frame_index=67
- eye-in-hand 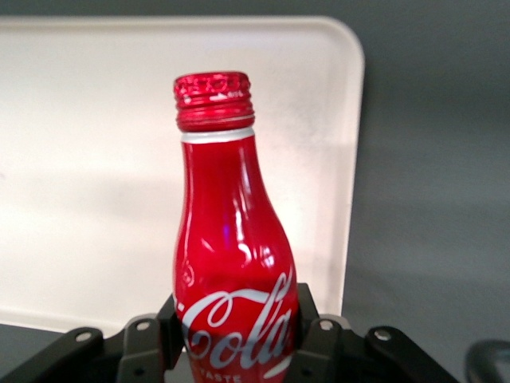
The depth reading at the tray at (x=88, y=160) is 265 mm.
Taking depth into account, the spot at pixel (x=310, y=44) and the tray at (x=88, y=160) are 207 mm apart.
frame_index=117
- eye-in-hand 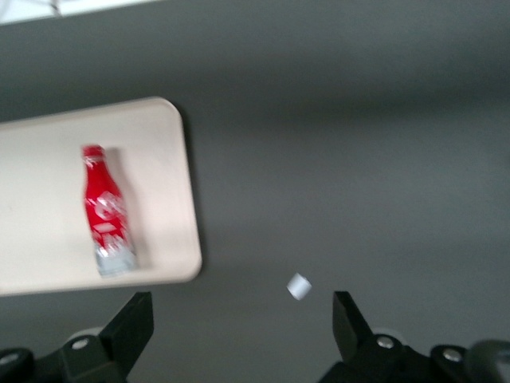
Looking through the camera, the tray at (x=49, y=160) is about 477 mm away.
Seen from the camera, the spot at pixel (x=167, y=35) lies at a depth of 445 mm.
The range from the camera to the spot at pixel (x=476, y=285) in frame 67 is 230 mm.
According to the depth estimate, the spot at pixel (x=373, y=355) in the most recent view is 88 mm from the camera.
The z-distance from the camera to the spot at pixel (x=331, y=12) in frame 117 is 419 mm.
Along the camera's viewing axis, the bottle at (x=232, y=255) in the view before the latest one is 104 mm out.
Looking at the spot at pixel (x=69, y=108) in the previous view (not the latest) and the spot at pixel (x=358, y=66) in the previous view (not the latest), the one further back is the spot at pixel (x=69, y=108) in the previous view (not the latest).
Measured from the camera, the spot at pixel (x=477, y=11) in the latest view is 400 mm away.
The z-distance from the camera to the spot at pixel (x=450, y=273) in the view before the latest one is 232 mm.
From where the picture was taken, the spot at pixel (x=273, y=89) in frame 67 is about 238 mm away.
